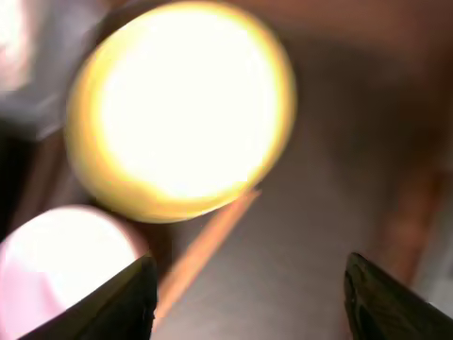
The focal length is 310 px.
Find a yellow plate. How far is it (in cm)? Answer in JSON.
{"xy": [181, 107], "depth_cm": 27.5}
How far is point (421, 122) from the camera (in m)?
0.247
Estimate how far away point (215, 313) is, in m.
0.252
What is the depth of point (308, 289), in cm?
24.5
